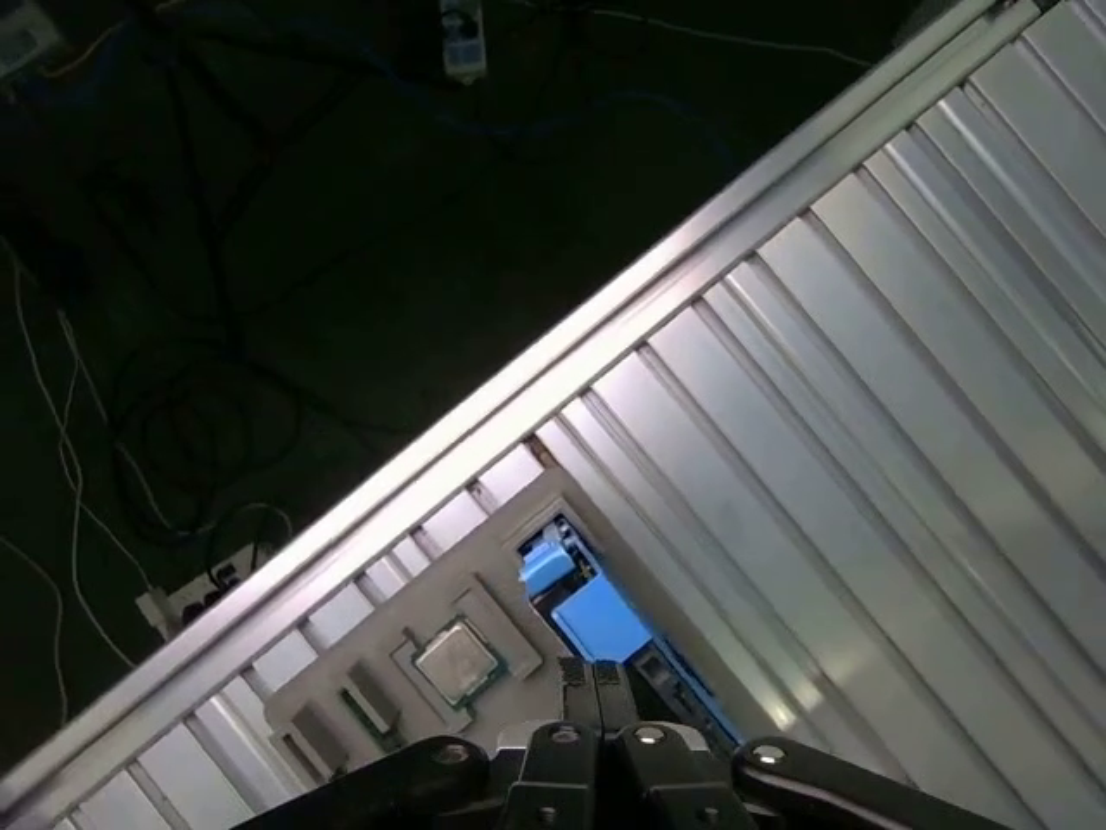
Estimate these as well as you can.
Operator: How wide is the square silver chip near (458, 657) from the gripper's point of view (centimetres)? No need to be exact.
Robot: Approximately 3 centimeters
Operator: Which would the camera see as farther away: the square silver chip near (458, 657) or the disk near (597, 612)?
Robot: The square silver chip
